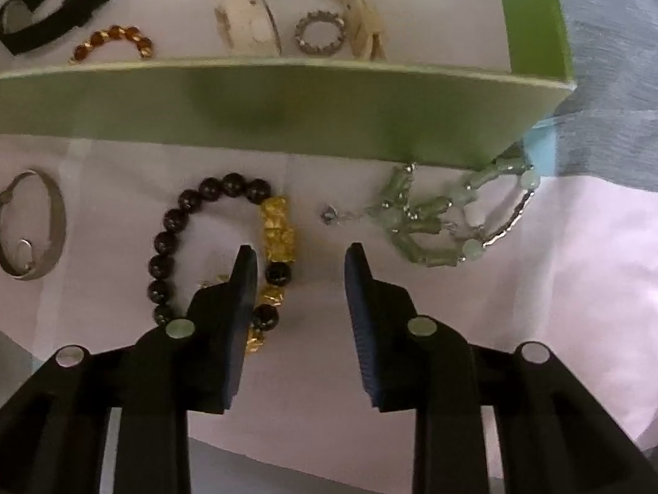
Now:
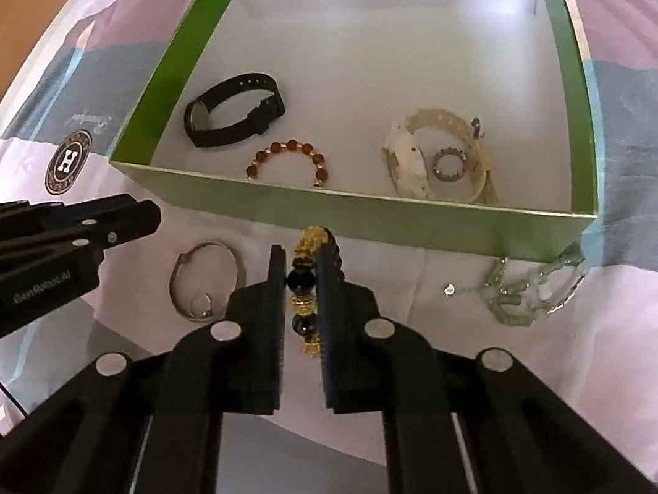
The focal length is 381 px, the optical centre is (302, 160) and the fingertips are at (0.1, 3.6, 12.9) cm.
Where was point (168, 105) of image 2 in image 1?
out of view
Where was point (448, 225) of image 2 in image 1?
[316, 114]
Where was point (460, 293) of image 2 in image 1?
[345, 219]
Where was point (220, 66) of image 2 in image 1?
out of view
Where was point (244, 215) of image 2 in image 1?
[61, 131]
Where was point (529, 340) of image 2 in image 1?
[459, 287]
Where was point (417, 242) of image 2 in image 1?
[274, 143]
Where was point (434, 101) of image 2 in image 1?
out of view
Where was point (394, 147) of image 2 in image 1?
[226, 3]
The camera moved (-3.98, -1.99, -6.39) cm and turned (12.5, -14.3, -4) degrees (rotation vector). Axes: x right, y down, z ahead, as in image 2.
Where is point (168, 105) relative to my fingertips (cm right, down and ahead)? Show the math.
Same point in image 1: out of view, so can't triangulate
Estimated depth ≈ 27.6 cm
Right of the camera ≈ -10.2 cm
Down from the camera ≈ -4.2 cm
Offset = (right, down, depth) − fingertips = (-10.2, -4.2, 27.6) − (0.1, 3.6, 12.9) = (-10.3, -7.8, 14.7) cm
Is that point where the fingertips would close? no
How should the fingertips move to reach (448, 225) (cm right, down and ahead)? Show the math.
Same point in image 1: (316, 114)
Lens distortion: too large to triangulate
Estimated depth ≈ 16.4 cm
Right of the camera ≈ 6.7 cm
Down from the camera ≈ 3.0 cm
Offset = (right, down, depth) − fingertips = (6.7, 3.0, 16.4) − (0.1, 3.6, 12.9) = (6.6, -0.6, 3.5) cm
Is that point where the fingertips would close? no
